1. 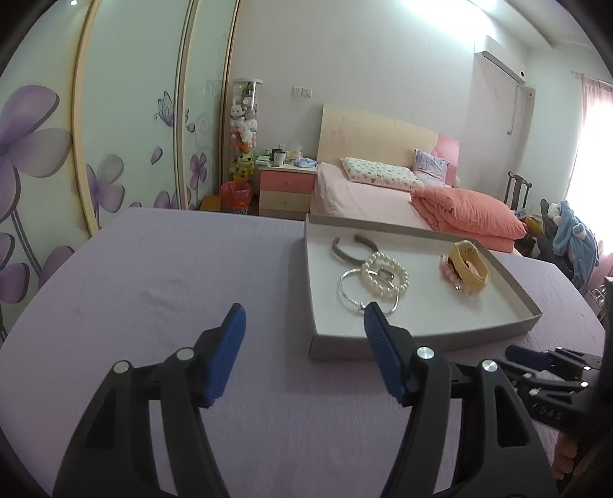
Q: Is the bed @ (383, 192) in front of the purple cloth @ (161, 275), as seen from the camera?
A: no
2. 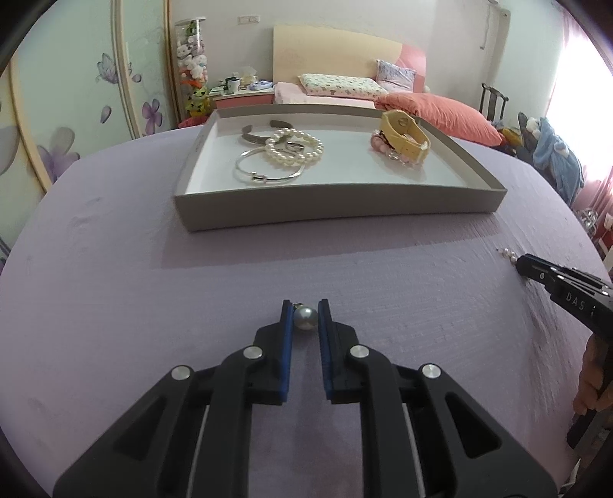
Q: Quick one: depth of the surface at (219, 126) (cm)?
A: ~27.6 cm
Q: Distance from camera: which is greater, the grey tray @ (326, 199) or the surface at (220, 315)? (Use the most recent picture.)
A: the grey tray @ (326, 199)
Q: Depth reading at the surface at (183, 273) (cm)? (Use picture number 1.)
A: ~24.4 cm
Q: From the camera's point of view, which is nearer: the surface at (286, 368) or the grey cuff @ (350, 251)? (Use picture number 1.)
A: the surface at (286, 368)
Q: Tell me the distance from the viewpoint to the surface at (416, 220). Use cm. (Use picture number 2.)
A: ~19.0 cm
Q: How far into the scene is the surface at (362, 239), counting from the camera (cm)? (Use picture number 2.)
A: ~17.1 cm
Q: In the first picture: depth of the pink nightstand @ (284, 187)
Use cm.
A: ~187.7 cm
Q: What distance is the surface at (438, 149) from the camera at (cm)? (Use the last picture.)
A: ~29.3 cm
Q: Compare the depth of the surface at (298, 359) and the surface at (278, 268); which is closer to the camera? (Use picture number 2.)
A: the surface at (298, 359)
